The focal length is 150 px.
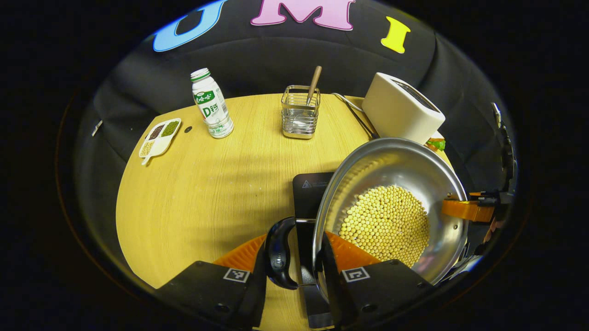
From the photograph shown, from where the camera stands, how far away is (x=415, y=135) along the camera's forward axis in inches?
8.78

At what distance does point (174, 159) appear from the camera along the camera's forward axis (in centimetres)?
29.5

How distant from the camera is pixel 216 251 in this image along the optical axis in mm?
188

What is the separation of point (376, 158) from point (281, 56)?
48.4 cm

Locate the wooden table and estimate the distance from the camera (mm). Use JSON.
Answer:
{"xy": [198, 197], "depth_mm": 244}

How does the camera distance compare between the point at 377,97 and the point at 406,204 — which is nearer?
the point at 406,204

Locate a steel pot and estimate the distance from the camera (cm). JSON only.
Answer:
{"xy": [395, 161], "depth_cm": 18.9}

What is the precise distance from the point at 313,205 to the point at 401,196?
161mm

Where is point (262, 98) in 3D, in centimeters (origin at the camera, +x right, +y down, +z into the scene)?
(-10.8, -27.3, 44.6)

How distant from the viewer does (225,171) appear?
0.919ft

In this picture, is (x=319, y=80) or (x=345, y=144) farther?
(x=319, y=80)

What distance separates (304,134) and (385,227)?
0.837 ft

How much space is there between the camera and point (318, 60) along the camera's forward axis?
1.211 ft

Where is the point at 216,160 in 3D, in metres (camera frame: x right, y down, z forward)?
(-0.174, -0.019, 0.296)

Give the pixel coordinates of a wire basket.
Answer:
[299, 115]

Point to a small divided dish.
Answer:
(158, 138)

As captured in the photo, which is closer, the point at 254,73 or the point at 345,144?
the point at 345,144

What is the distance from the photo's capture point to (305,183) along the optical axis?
203 mm

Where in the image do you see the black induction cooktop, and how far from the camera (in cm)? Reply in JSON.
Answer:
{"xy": [310, 193], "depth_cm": 19.5}

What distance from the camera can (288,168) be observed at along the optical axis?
285 millimetres

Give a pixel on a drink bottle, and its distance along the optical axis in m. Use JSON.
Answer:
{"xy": [211, 103], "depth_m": 0.240}

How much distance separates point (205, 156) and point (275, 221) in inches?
9.27

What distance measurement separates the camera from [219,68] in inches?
14.33
